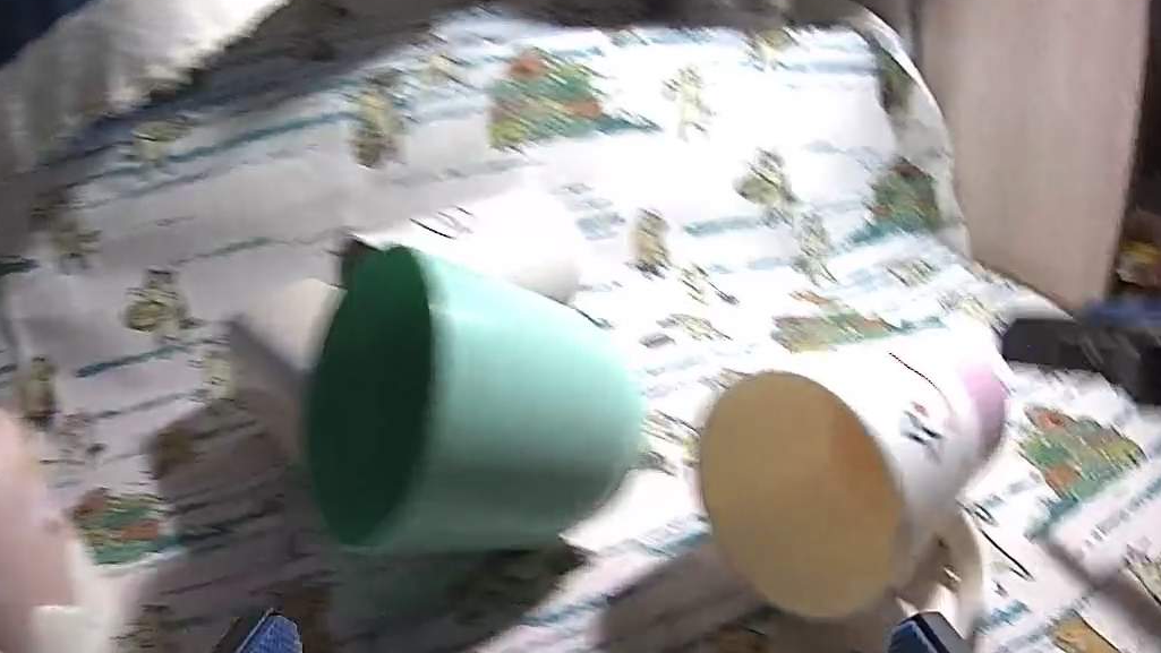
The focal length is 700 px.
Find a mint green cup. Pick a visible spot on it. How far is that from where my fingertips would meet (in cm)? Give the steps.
Where the fingertips would meet: pixel (587, 594), depth ≈ 13.1 cm
Mint green cup: pixel (476, 415), depth ≈ 17.3 cm
Ahead = object depth - fingertip depth = 17.3 - 13.1 = 4.2 cm
Right of the fingertips ≈ -2.8 cm
Down from the fingertips ≈ -3.4 cm
Distance = √(ahead² + right² + down²) = √(4.2² + (-2.8)² + (-3.4)²) = 6.1 cm
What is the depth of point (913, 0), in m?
0.429
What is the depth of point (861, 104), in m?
0.462
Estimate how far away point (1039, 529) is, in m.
0.236
